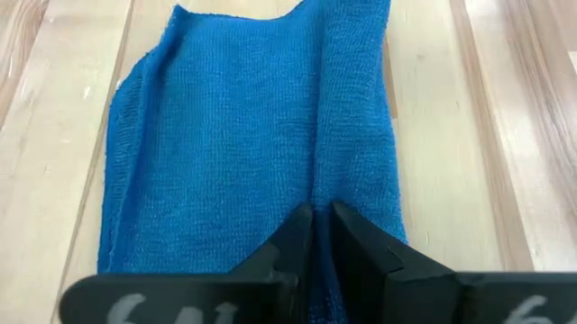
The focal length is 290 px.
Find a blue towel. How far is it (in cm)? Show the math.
Pixel: (251, 130)
Edge pixels: (106, 161), (395, 161)
Size in the image = 395 - 106 = 289 px
Actual size ≈ 11.4 cm
Distance from the camera = focal length * actual size / size in the image = 290 * 11.4 / 289 = 11.4 cm
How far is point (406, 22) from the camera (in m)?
0.14
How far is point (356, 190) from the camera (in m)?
0.11
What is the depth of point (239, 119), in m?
0.12
